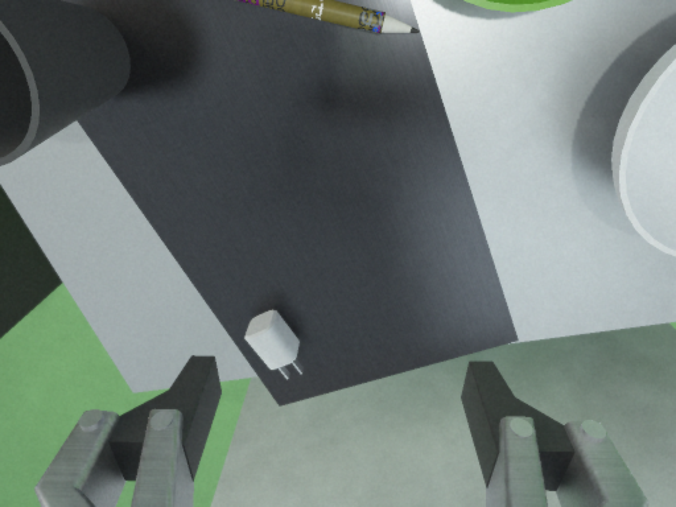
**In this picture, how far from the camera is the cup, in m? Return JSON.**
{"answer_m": 0.178}

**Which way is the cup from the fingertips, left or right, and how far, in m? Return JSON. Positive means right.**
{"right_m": -0.119}

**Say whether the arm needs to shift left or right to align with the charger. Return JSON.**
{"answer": "left"}

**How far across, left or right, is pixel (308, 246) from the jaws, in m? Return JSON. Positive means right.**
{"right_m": -0.025}

